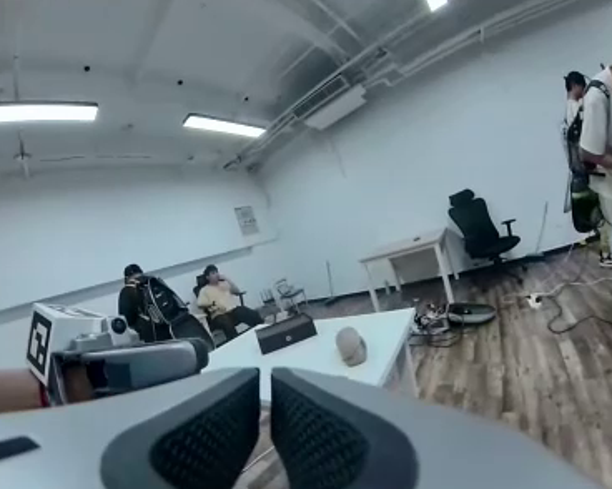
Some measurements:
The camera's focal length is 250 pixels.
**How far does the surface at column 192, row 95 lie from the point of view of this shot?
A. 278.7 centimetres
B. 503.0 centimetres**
A

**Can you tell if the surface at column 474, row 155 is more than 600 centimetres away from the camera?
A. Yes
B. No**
B

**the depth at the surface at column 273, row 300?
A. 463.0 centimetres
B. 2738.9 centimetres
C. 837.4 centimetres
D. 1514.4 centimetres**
A

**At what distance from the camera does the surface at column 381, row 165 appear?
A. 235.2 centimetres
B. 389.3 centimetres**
B

